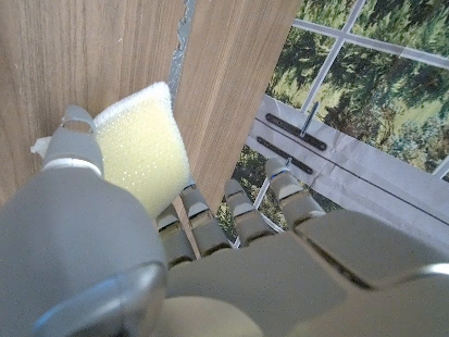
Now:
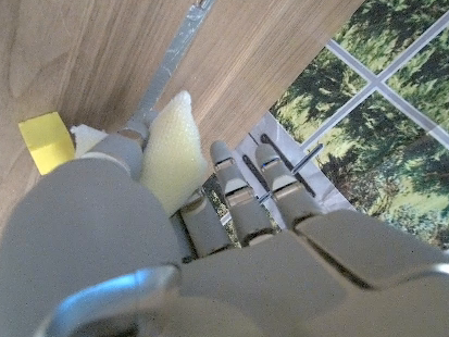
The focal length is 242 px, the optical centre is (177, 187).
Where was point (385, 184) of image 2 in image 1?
[382, 112]
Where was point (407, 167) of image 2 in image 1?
[394, 91]
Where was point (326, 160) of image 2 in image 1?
[325, 113]
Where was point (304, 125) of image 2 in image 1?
[298, 93]
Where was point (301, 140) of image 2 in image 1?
[299, 106]
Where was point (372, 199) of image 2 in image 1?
[376, 129]
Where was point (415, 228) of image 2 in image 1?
[422, 138]
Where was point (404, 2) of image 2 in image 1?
out of view
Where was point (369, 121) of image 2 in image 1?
[348, 67]
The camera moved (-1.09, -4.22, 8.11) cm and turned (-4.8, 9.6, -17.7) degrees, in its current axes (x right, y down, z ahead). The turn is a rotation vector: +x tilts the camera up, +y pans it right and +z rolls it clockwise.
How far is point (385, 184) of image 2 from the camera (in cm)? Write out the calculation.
Match in image 1: (382, 112)
Lens distortion: small, but non-square pixels can throw off triangulation
Depth by eye ~ 31.5 cm
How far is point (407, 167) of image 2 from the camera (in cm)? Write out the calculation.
Match in image 1: (394, 91)
Lens distortion: small, but non-square pixels can throw off triangulation
Depth by eye ~ 29.9 cm
